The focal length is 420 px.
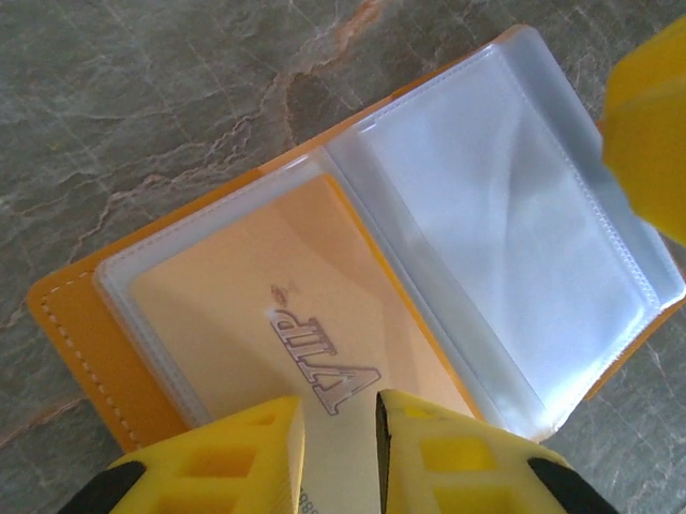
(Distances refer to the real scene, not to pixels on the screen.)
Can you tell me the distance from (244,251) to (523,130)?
90 millimetres

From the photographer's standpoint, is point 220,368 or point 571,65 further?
point 571,65

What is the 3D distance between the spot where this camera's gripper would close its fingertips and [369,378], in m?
0.012

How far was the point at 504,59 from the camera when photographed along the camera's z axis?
0.425 feet

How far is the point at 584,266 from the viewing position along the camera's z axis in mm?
124

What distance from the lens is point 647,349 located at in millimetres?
135

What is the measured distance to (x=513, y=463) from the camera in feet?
0.201

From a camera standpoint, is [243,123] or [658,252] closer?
[243,123]

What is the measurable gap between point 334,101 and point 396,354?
71 millimetres

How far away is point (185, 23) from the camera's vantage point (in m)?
0.110

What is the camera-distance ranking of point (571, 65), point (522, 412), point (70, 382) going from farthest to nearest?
point (571, 65) > point (522, 412) > point (70, 382)

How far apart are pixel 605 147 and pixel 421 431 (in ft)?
0.180

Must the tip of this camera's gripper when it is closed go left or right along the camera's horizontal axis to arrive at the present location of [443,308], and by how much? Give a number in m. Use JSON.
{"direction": "right", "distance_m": 0.026}

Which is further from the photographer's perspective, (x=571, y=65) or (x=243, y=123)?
(x=571, y=65)

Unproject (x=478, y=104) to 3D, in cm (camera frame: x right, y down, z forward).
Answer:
(4.2, -4.5, 12.4)

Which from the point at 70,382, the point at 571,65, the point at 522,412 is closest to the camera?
the point at 70,382

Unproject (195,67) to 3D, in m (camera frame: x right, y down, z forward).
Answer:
(-0.037, -0.050, 0.109)

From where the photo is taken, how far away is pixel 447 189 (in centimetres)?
11.6

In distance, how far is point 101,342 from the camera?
0.307ft

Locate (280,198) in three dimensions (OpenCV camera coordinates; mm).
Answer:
(-14, -15, 104)

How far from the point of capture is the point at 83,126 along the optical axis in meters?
0.100

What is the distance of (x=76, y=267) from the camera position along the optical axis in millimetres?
95

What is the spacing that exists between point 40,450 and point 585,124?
171 millimetres

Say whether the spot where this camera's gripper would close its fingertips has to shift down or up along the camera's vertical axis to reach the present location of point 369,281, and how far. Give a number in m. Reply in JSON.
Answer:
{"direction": "up", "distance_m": 0.029}

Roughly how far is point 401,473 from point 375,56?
111 mm

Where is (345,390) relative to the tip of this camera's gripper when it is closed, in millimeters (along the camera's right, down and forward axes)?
(1, -3, 7)

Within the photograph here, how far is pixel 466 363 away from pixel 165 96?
10.4cm
